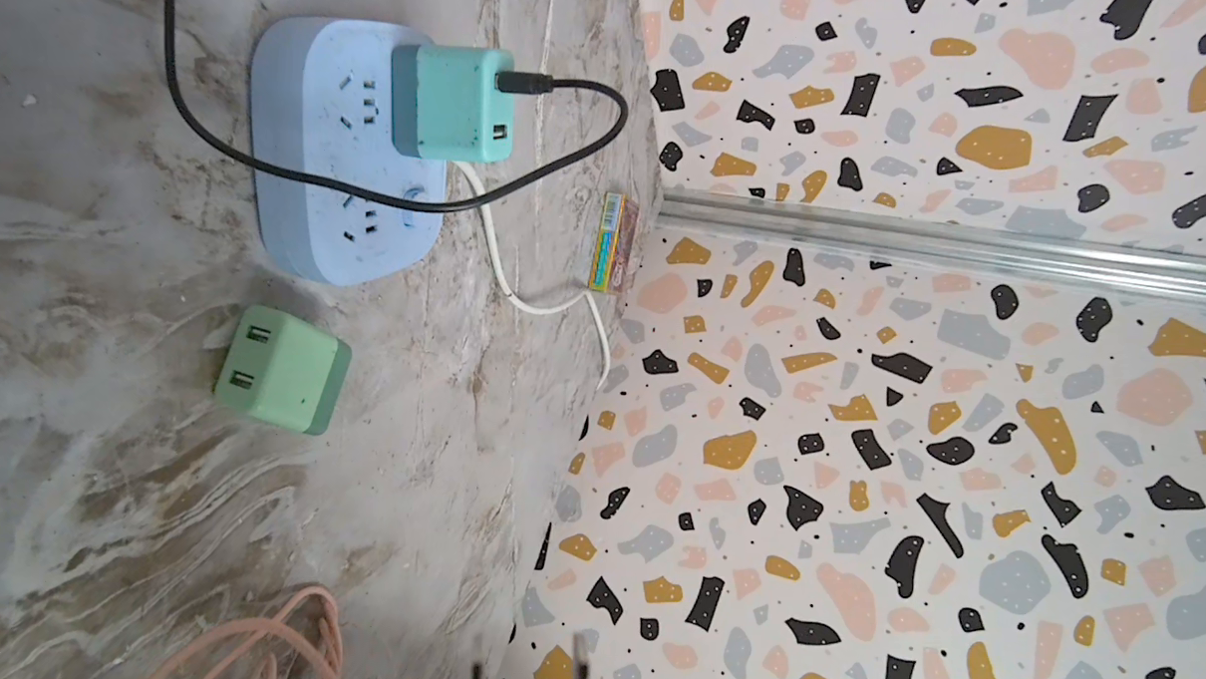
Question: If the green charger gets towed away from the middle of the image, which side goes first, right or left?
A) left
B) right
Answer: A

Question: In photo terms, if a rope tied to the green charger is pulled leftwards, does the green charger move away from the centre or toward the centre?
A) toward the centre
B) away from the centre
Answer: B

